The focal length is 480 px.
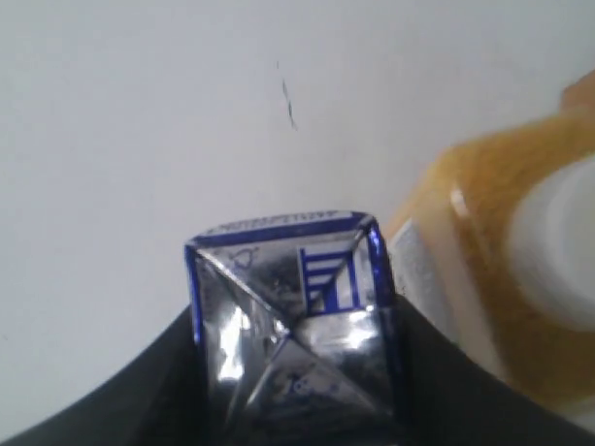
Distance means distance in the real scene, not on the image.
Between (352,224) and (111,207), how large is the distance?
225mm

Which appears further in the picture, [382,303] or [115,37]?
[115,37]

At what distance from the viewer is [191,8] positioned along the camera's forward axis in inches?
12.48

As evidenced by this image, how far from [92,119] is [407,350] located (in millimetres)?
269

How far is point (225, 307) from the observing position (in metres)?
0.093

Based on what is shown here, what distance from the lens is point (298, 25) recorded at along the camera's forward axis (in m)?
0.313

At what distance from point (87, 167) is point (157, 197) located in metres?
0.048

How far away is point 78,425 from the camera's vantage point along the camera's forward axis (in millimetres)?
68

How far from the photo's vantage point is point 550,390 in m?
0.136

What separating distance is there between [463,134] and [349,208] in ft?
0.283

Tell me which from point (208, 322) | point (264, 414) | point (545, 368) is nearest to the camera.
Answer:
point (264, 414)

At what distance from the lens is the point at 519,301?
134 mm

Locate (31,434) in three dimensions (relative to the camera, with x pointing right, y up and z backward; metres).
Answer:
(-0.036, -0.029, -0.066)

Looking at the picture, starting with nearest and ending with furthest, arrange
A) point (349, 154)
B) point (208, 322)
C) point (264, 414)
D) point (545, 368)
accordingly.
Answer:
point (264, 414) → point (208, 322) → point (545, 368) → point (349, 154)

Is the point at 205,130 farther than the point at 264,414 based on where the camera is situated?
Yes

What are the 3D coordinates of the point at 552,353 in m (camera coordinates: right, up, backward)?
(0.070, -0.036, -0.136)

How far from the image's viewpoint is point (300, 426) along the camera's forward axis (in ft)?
0.280

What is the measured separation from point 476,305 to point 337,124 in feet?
0.589

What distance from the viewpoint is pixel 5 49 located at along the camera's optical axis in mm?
310

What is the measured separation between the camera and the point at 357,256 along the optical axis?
0.310 ft

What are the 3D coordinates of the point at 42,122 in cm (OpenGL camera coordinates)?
(-15.9, 6.3, -29.7)

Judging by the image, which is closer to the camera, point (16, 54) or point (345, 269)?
point (345, 269)

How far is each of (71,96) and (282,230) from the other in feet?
0.861
